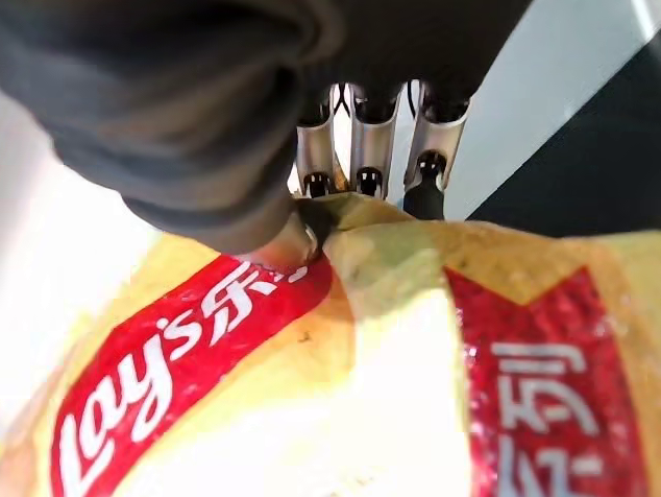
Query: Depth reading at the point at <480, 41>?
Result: It's roughly 75 millimetres from the lens.
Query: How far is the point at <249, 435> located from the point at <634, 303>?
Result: They're about 88 millimetres apart.
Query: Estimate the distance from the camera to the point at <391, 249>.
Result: Estimated at 90 millimetres.
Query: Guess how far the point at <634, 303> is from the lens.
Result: About 70 millimetres.
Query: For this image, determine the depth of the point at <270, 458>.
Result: The point at <270, 458> sits about 70 millimetres away.
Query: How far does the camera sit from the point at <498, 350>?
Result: Roughly 68 millimetres.
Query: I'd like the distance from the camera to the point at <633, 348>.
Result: 64 millimetres.
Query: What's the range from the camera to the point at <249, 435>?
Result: That's 75 millimetres.
